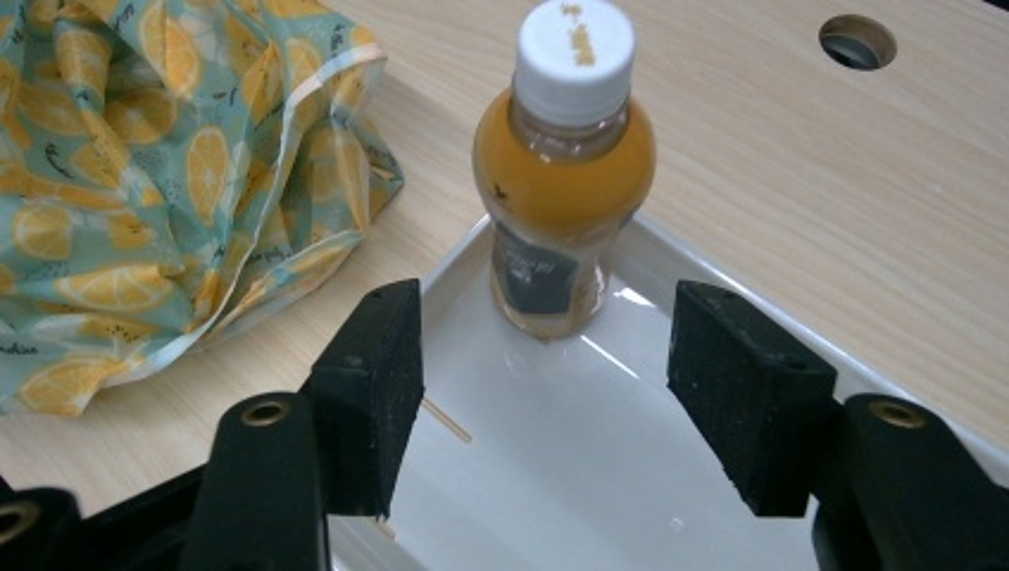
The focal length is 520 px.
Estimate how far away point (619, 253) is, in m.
0.284
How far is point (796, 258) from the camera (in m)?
0.288
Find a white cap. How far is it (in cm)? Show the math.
Pixel: (577, 34)
Edges: (517, 63), (631, 63)
Size in the image = 631 - 517 = 114 px
Real size: about 2.8 cm
Depth = focal length * real size / size in the image = 520 * 2.8 / 114 = 12.8 cm
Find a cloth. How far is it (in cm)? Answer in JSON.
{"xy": [201, 174], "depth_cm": 27.1}
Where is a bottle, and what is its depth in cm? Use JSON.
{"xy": [562, 141], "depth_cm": 14.1}
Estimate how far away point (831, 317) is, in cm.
27.5
